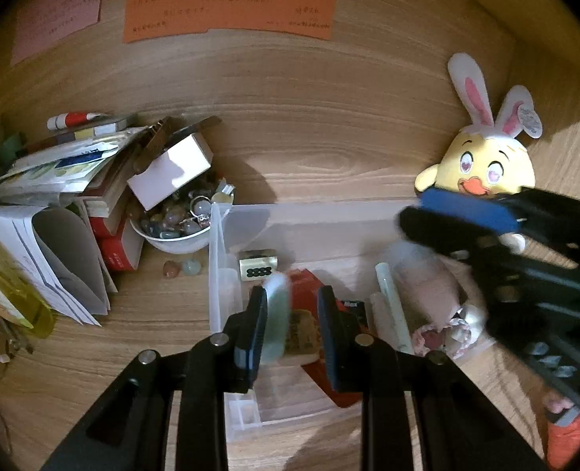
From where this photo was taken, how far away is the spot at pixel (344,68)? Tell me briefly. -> Measured from the camera, the spot at pixel (344,68) is 21.1 cm away.
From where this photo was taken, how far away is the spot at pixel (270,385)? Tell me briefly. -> Measured from the camera, the spot at pixel (270,385) is 16.2 cm away.
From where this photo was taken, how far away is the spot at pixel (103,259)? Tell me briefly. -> Measured from the camera, the spot at pixel (103,259) is 17.7 cm away.
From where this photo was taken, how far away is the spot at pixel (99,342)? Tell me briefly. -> Measured from the camera, the spot at pixel (99,342) is 15.5 cm away.
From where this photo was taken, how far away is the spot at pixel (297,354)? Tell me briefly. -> Measured from the camera, the spot at pixel (297,354) is 11.9 cm away.
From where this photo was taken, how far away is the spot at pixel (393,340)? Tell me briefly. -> Measured from the camera, the spot at pixel (393,340) is 18.2 cm away.
